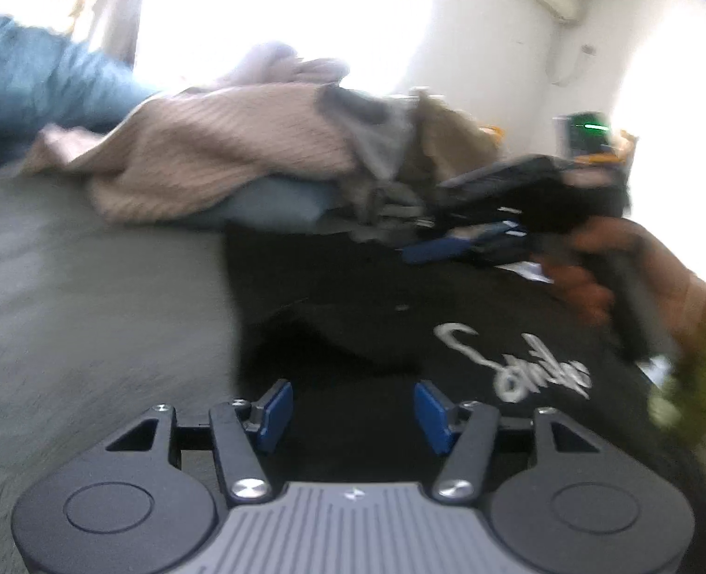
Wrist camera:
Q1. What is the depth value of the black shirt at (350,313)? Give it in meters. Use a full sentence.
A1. In camera coordinates, the black shirt at (350,313) has a depth of 0.268 m.

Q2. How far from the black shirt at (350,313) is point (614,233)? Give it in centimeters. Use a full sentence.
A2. A string stretched from point (614,233) to the black shirt at (350,313) would measure 20.2 cm.

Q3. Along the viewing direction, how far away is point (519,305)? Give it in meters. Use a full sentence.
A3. From the viewpoint of this photo, point (519,305) is 0.389 m away.

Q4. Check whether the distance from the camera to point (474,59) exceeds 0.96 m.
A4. yes

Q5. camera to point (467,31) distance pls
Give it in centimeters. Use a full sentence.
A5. Seen from the camera, point (467,31) lies at a depth of 186.4 cm.

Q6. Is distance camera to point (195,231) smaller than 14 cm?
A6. no

